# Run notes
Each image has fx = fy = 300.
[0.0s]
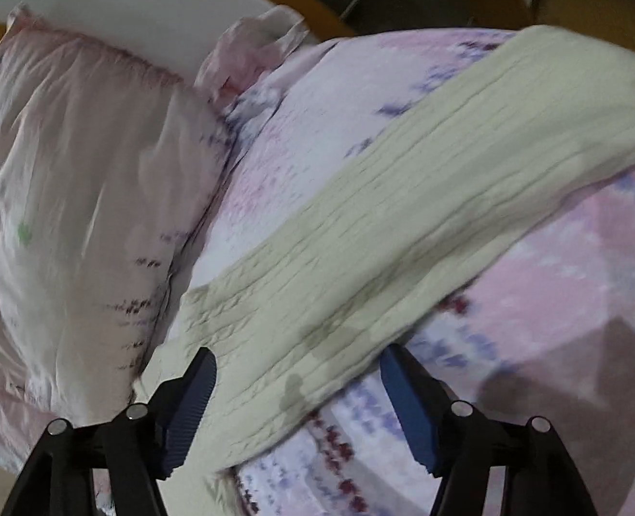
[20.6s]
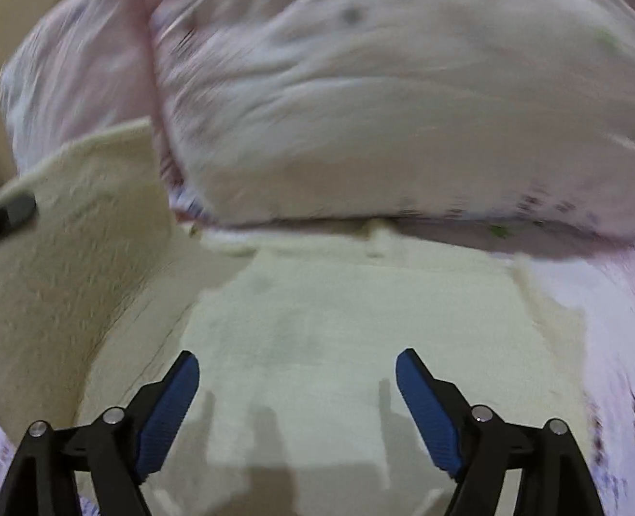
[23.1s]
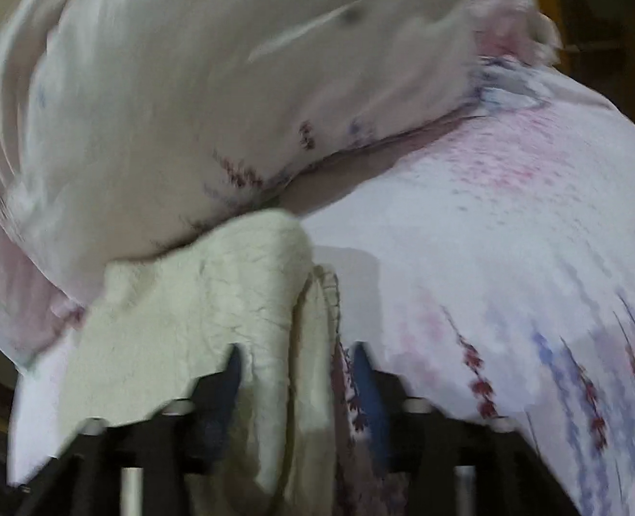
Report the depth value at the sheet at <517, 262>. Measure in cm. 13.6
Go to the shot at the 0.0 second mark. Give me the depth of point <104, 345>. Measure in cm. 26.6
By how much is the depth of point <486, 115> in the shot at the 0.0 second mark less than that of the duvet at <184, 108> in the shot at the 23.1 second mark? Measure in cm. 3.6
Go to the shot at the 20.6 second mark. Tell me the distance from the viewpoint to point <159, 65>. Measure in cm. 21.1
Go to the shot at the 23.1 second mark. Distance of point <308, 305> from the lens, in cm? 15.3
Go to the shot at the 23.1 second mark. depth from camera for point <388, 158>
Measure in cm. 22.4
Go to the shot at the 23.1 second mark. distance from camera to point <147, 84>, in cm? 12.8
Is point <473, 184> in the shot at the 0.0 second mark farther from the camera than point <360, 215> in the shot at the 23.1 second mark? no
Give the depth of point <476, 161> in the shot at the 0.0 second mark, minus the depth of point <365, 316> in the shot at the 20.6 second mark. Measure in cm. -8.6
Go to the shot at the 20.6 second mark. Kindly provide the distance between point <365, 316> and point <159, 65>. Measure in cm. 28.9
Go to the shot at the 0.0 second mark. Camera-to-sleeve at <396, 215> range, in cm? 12.9
